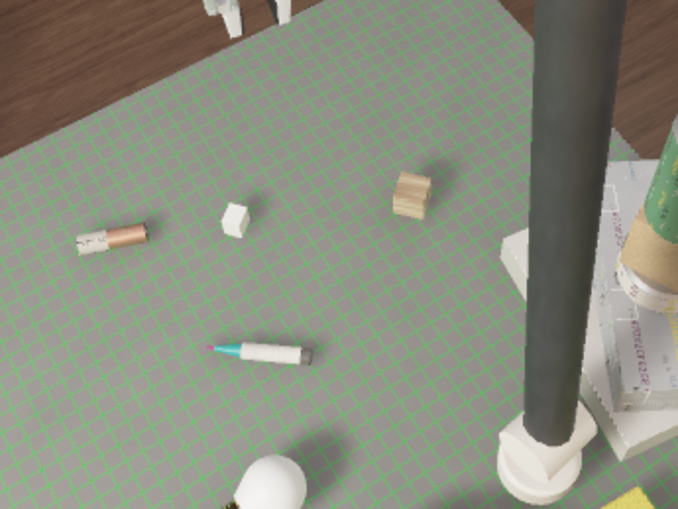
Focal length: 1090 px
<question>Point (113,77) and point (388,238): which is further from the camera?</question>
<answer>point (113,77)</answer>
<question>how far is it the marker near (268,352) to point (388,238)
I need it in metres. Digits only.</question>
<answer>0.178</answer>
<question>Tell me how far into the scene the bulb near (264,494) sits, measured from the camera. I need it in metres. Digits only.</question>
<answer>0.955</answer>
